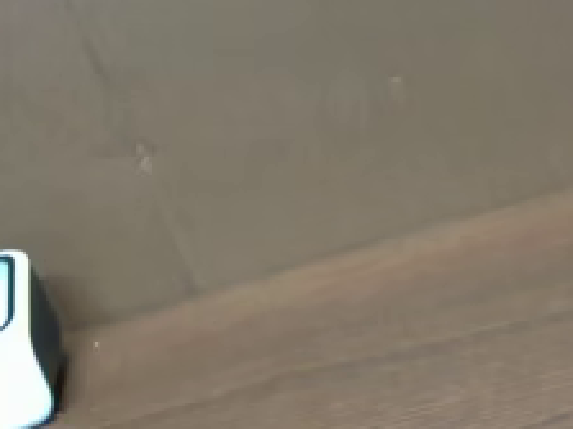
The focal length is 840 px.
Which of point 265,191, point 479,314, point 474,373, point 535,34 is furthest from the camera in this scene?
point 265,191

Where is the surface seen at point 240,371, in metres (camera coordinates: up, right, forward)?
(-0.101, -0.029, 0.528)

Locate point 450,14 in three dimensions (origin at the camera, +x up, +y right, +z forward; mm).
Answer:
(134, 111, 575)

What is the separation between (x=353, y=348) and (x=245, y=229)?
0.168 metres

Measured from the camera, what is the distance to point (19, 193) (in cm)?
64.6

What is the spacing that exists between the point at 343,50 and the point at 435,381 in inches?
9.88

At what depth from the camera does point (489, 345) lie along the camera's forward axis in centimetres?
46.3

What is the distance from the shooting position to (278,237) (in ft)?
2.113

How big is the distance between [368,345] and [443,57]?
211 millimetres

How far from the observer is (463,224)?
617 mm

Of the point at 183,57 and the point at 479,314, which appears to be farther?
the point at 183,57

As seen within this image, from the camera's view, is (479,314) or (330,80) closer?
(479,314)

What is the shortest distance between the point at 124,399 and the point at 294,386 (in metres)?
0.127

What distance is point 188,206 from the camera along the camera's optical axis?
64.1 centimetres

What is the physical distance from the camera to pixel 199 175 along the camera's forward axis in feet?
2.067

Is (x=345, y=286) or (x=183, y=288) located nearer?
(x=345, y=286)

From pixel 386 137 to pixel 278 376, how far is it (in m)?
0.199

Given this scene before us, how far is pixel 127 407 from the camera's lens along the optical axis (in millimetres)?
534

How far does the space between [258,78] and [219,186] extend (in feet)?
0.285

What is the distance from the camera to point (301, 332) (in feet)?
1.801

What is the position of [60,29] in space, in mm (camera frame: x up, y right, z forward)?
(129, -158, 597)

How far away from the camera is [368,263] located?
612 millimetres

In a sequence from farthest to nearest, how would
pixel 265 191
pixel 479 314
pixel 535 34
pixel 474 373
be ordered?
pixel 265 191 > pixel 535 34 > pixel 479 314 > pixel 474 373
